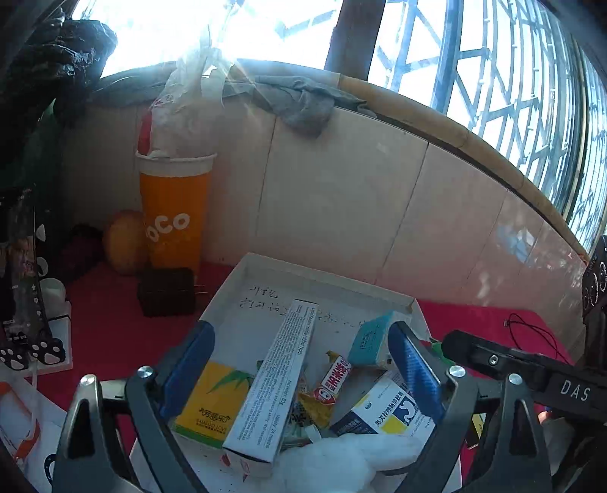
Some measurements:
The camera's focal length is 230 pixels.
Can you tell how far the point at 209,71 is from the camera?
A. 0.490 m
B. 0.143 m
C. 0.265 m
B
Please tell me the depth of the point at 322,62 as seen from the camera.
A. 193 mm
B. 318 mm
B
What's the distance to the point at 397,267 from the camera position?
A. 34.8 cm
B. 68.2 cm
A
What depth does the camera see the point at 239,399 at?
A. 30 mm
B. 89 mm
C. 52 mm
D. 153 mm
D
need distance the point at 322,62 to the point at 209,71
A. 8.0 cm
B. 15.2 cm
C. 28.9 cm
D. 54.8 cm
C
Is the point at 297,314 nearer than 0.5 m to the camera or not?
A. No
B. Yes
B
